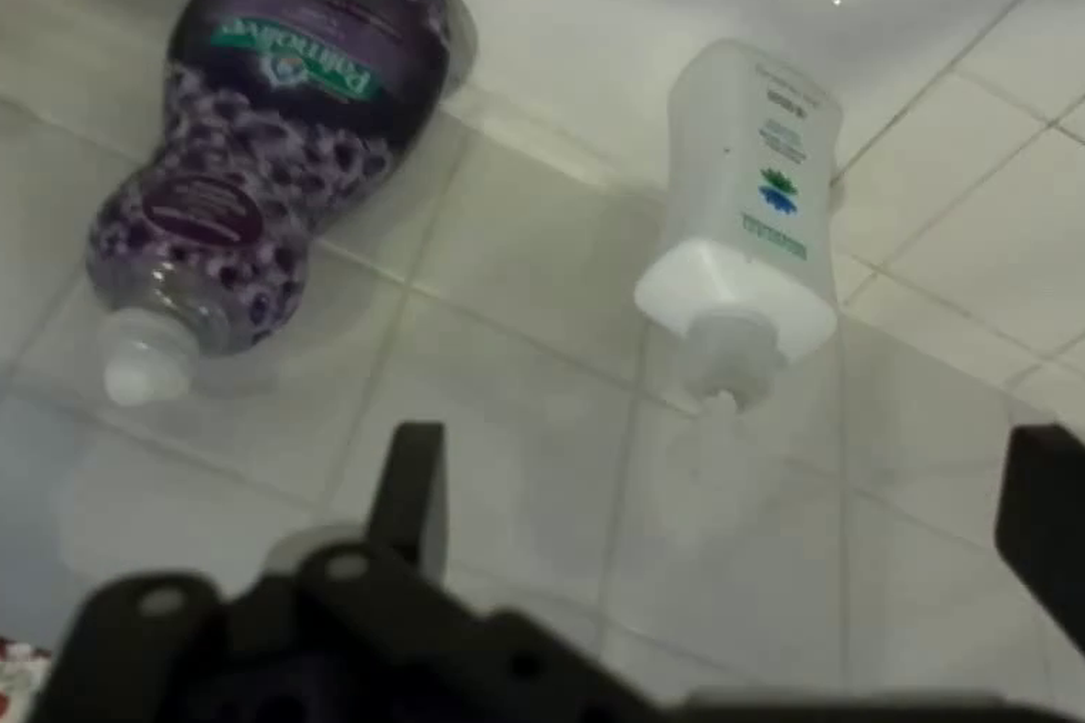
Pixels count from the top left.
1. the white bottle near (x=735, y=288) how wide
0.062 metres.
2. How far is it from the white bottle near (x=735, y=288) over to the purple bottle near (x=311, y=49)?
0.172 metres.
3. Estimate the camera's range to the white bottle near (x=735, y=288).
0.368 metres.
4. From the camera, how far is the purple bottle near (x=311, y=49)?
0.369 metres.
